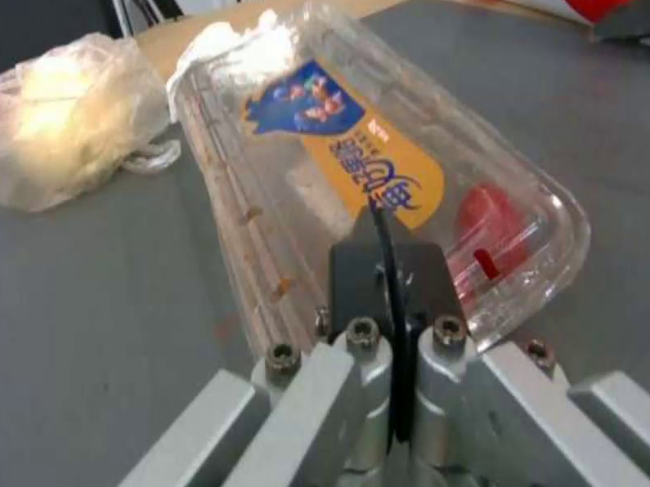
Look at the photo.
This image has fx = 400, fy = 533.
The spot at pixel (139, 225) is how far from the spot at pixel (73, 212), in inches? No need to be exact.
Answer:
2
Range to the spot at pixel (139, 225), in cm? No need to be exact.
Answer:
23
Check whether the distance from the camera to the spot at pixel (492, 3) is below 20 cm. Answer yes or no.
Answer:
no
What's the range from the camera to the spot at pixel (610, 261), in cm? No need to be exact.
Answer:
16
